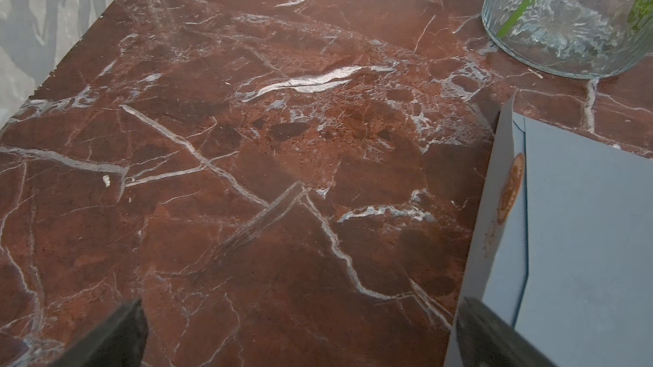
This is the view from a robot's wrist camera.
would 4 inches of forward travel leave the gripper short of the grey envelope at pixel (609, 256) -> No.
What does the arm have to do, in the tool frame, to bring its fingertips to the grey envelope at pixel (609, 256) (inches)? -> 6.5 right, 1.6 down, 2.4 forward
